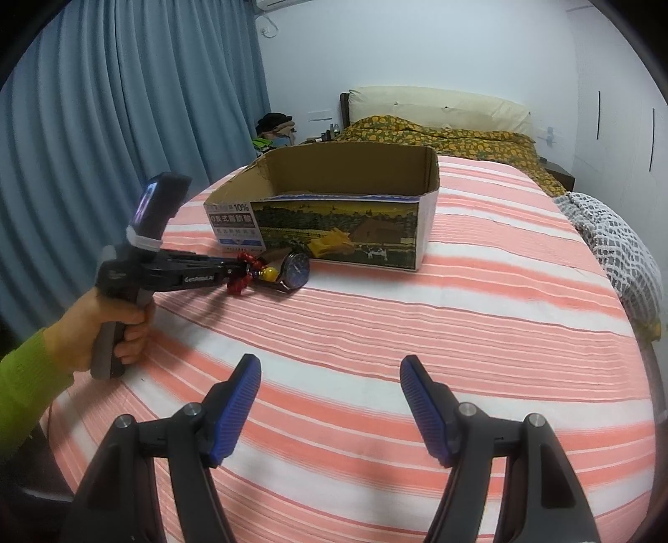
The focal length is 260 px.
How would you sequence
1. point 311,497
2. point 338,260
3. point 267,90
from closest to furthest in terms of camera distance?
1. point 311,497
2. point 338,260
3. point 267,90

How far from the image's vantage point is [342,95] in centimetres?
187.3

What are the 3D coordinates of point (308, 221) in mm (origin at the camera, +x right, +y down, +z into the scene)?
(-21, -72, 267)

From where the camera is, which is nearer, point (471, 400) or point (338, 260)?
point (471, 400)

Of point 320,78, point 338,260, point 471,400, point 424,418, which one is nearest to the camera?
point 424,418

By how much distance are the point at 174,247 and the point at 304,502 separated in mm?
437

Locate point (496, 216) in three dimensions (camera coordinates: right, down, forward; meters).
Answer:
(0.263, -0.113, 0.329)

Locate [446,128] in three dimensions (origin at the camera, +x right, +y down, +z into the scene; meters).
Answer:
(0.981, -1.336, 1.657)

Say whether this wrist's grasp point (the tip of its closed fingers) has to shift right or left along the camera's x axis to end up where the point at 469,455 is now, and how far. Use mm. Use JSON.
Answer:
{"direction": "right", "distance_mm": 39}

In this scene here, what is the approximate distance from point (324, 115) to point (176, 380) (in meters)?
2.65

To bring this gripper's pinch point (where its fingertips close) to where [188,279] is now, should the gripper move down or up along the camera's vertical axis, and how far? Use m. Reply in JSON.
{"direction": "up", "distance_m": 0.045}

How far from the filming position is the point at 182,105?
3.813ft

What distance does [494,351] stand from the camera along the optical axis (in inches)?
7.10

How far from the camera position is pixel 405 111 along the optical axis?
1702mm

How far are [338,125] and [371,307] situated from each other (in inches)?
99.04

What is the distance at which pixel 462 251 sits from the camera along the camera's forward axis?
0.28 metres

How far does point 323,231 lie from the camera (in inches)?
10.69

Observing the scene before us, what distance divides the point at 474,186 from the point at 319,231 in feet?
1.20

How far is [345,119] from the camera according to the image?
2017 millimetres

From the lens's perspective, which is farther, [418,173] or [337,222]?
[418,173]

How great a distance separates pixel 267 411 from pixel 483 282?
24.1 centimetres

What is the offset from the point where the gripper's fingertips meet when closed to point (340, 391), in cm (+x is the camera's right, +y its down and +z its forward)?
(0.8, 4.1, 5.3)

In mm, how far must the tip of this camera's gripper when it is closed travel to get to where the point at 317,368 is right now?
77

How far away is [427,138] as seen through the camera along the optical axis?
5.388 feet

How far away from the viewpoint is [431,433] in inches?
2.95

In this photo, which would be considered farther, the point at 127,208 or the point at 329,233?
the point at 127,208

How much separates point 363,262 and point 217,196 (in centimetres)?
23.5
